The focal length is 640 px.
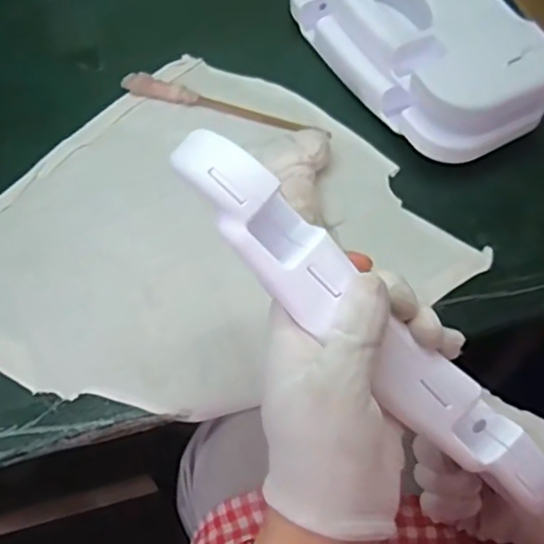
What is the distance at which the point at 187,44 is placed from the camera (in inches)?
25.37

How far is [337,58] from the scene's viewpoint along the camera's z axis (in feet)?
1.997

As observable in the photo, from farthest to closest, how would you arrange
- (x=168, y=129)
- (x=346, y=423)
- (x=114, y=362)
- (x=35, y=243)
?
(x=168, y=129)
(x=35, y=243)
(x=114, y=362)
(x=346, y=423)

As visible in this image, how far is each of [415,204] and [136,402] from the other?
0.284 metres

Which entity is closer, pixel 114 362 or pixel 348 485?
pixel 348 485

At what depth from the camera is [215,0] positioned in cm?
65.6

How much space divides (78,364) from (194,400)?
9.5cm

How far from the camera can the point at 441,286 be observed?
50.8cm

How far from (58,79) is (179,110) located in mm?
129

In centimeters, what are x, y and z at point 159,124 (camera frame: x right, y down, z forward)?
(-10.6, -13.8, 60.0)

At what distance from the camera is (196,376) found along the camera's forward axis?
0.480 metres

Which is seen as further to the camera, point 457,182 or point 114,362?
point 457,182

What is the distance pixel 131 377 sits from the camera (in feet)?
1.578

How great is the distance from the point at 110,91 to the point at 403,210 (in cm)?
30.5

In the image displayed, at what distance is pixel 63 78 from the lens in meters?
0.626

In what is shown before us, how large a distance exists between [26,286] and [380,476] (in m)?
0.357

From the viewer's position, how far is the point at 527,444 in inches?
12.38

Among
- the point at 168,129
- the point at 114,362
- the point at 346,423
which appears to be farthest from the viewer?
the point at 168,129

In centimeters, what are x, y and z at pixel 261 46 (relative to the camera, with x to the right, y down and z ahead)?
(-1.1, -22.3, 63.9)

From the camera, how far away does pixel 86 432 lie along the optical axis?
1.520 ft

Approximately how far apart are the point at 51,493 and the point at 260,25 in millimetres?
871

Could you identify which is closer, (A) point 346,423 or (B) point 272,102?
(A) point 346,423

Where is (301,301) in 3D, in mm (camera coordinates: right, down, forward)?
(13, 13, 288)
